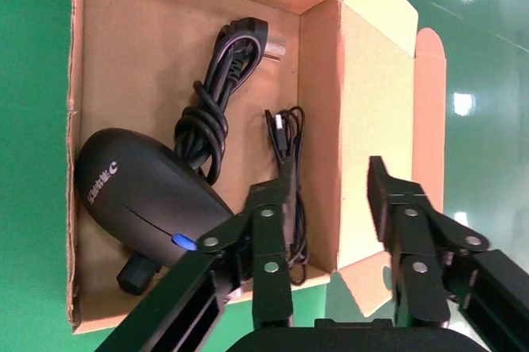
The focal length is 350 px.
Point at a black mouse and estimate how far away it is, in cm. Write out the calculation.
Location: (137, 198)
Edge pixels: (110, 234), (177, 157)
Span in pixels = √((177 - 110)² + (234 - 157)²) = 102 px
Real span ≈ 5.7 cm
Distance from the camera = focal length · real span / span in pixels = 350 · 5.7 / 102 = 19.6 cm
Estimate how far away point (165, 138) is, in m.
0.243
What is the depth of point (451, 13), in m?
0.474
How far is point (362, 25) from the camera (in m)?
0.346
